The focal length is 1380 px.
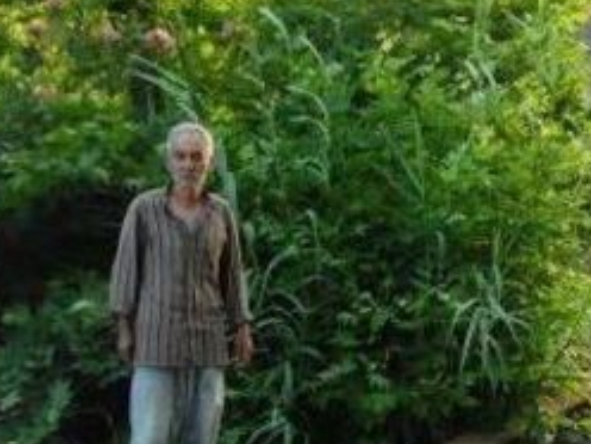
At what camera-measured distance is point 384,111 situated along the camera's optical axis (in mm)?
8453

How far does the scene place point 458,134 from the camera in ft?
28.2

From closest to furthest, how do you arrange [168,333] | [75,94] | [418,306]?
1. [168,333]
2. [418,306]
3. [75,94]

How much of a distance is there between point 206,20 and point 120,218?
6.49 feet

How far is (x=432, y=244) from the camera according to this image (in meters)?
8.34

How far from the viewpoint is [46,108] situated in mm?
8848

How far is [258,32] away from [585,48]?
7.69ft

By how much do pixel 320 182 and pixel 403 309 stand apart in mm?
908

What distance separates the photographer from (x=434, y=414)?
8.43m

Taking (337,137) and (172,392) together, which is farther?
(337,137)

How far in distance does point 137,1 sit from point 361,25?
1.98 meters

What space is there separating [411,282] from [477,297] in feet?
1.37

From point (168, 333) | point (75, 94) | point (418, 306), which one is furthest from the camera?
point (75, 94)

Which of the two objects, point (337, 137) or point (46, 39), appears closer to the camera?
point (337, 137)

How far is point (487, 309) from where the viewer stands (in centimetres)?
819

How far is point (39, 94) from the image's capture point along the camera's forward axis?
917 centimetres

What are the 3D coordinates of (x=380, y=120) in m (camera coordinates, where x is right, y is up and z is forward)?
(0.52, 0.62, 8.53)

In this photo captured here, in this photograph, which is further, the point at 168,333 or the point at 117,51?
the point at 117,51

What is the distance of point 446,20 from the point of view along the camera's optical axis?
9575mm

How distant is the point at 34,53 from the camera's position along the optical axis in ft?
36.8

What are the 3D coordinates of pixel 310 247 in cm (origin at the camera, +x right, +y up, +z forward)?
(9, -15, 821)

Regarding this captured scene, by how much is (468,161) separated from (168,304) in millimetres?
2466

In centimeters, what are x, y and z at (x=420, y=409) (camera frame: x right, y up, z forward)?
(75, -112, 822)
